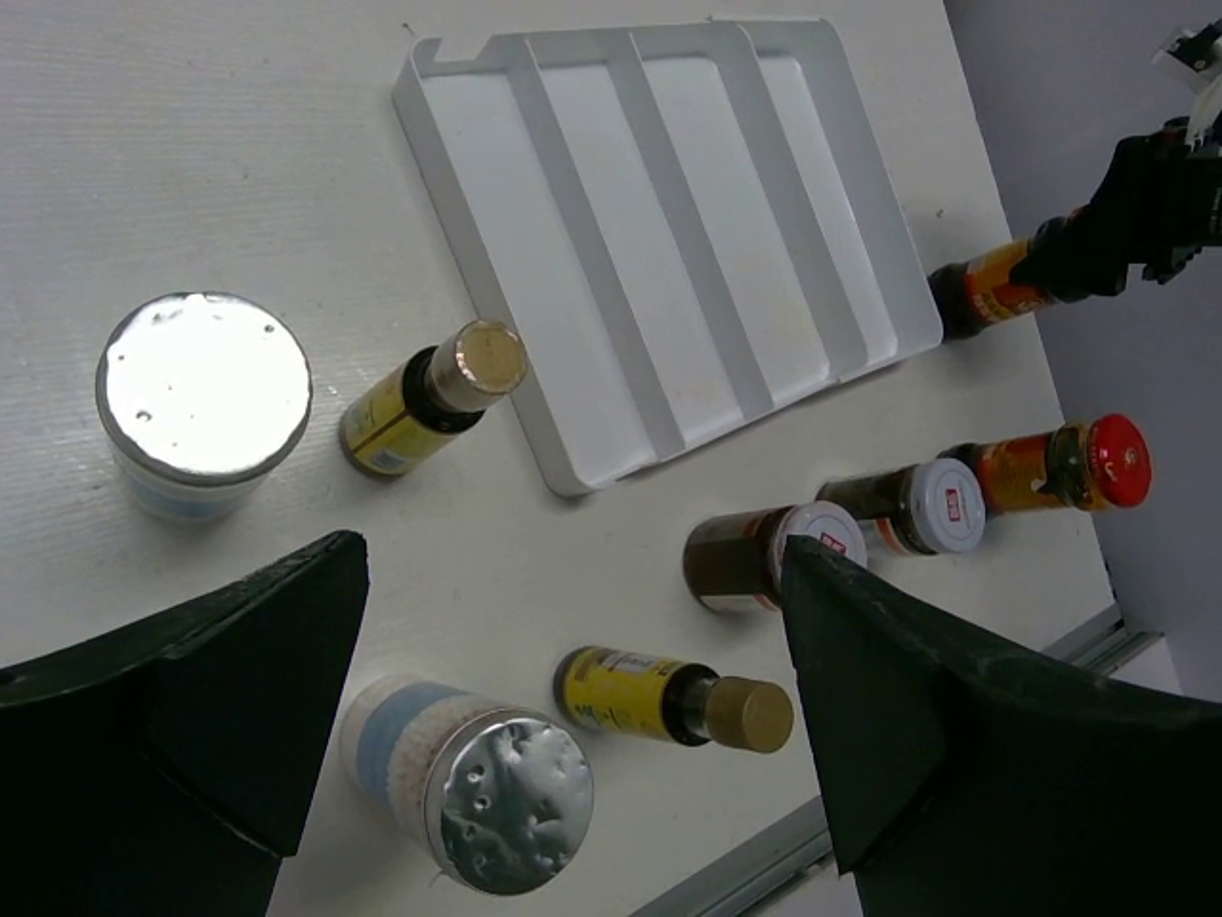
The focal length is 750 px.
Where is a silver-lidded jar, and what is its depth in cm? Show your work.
Pixel: (205, 392)
Opposite edges: (120, 324), (267, 471)
Span in pixels = √((267 - 120)² + (471 - 324)²) = 208 px
Real span ≈ 5.7 cm
Distance = focal length × real span / span in pixels = 750 × 5.7 / 208 = 20.6 cm
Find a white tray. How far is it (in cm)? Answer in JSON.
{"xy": [663, 199], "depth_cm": 50.6}
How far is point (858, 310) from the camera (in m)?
0.599
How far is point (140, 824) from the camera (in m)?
0.079
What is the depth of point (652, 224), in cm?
50.2
